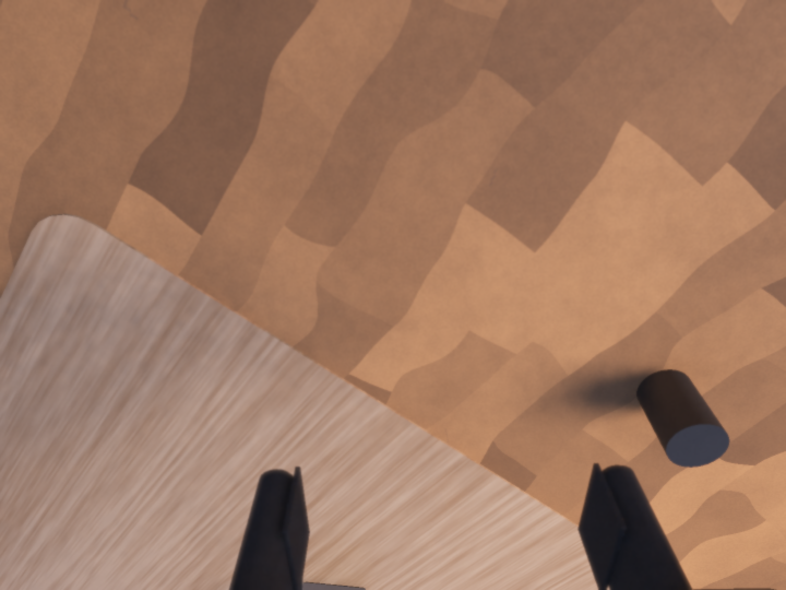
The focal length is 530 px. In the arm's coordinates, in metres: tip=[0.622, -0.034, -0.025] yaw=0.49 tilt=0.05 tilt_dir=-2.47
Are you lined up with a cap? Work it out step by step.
Cap: at (681, 419)
Going straight down, the gripper lands at: (436, 319)
Offset right in the picture: about 0.078 m
Offset up in the picture: about -0.022 m
Picture right, in the arm's axes = (cos(yaw), sin(yaw)) = (cos(0.49), sin(0.49)) = (0.882, 0.471)
Picture up, in the arm's axes = (-sin(yaw), cos(yaw)) = (-0.471, 0.882)
Move = offset right * picture right + offset up * picture up = 0.078 * (0.882, 0.471) + (-0.022) * (-0.471, 0.882) = (0.079, 0.017) m
New position = tip + move = (0.622, -0.034) + (0.079, 0.017) = (0.701, -0.017) m
Length of the move = sqrt(0.079^2 + 0.017^2) = 0.081 m
Lined up (within 0.02 m)? 0.081 >= 0.02, so no
